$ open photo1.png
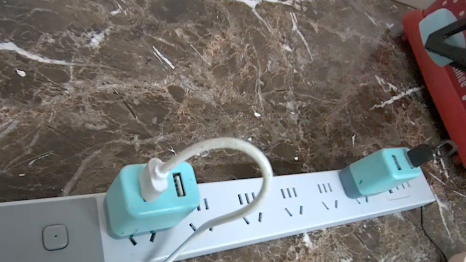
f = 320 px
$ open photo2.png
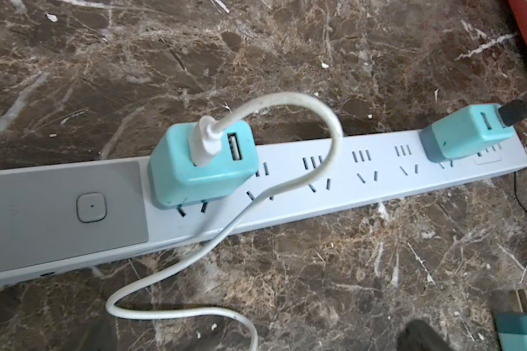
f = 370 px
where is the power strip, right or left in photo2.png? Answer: left
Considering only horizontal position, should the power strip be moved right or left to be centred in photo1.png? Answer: right
